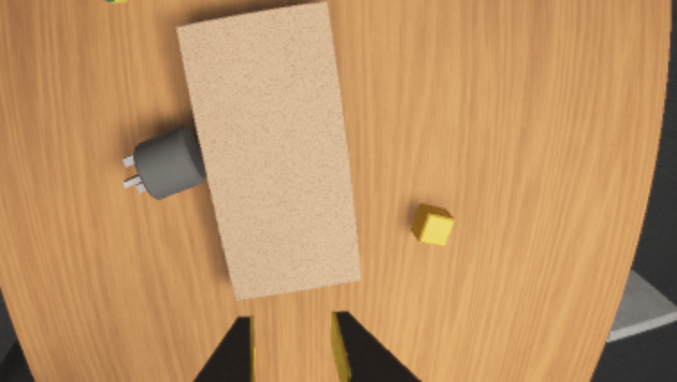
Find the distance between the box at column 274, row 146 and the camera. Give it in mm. Roughly 316 mm.
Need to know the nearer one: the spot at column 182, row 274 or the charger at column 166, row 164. Going with the charger at column 166, row 164.
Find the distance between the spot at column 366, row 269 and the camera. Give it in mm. It's 394 mm away.
